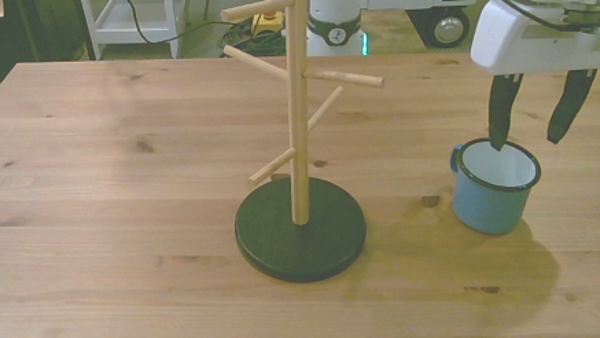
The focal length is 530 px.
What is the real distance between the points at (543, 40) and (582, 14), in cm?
4.4
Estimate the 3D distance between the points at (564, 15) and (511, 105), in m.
0.106
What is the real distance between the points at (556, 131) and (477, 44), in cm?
17.6
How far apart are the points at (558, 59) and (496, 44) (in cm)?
9.0
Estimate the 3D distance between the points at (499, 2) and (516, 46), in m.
0.049
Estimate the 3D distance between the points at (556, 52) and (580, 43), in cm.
3.0
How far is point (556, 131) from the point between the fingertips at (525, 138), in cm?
4.1
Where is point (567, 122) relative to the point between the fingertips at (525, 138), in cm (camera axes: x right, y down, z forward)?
4.8, -1.8, -0.4
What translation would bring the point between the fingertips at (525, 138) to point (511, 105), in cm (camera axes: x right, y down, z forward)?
-3.8, -4.0, -4.5
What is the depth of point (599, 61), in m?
0.589
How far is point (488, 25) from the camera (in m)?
0.544
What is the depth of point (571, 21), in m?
0.556
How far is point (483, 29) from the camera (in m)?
0.549
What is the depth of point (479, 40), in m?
0.554
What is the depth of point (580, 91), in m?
0.610
